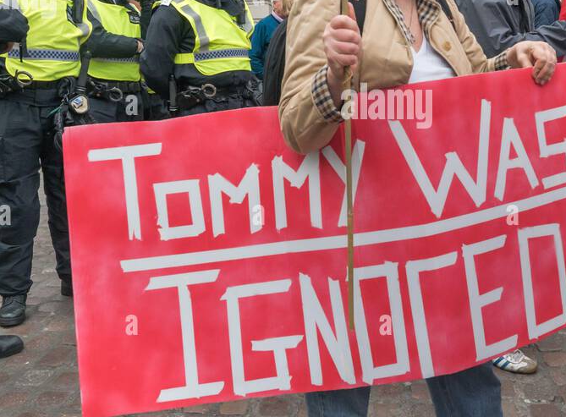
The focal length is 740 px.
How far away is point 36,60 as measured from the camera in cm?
526

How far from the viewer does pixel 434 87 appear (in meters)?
2.06

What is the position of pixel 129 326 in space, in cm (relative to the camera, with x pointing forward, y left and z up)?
(221, 43, -33)

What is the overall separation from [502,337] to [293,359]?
24.5 inches

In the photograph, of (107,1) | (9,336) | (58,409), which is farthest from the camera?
(107,1)

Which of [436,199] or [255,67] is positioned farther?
[255,67]

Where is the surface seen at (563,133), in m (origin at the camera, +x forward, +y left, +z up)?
(2.27, -0.90, 0.24)

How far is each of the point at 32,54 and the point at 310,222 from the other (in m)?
3.76

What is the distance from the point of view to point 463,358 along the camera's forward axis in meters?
2.15

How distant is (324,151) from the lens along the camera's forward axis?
2074 millimetres

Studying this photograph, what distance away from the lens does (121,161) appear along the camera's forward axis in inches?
86.4

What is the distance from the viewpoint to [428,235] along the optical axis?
2.11 metres

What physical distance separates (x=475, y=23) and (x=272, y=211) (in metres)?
2.10

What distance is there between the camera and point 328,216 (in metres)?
2.11

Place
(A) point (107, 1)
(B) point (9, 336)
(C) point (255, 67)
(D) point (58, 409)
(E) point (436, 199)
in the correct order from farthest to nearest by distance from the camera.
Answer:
(C) point (255, 67), (A) point (107, 1), (B) point (9, 336), (D) point (58, 409), (E) point (436, 199)

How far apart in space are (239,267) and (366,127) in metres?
0.54

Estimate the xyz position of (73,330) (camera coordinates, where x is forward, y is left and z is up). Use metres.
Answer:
(5.03, 1.31, -0.76)

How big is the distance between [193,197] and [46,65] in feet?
11.6

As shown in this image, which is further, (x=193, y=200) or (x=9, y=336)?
(x=9, y=336)

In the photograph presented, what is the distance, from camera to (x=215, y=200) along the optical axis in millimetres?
2165

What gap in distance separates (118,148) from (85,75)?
13.1 ft

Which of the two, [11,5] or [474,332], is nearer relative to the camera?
[474,332]

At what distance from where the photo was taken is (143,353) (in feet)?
7.27
